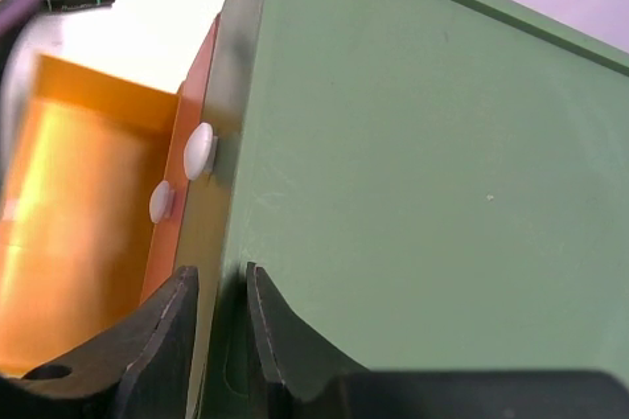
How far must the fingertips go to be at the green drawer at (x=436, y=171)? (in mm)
about 92 millimeters
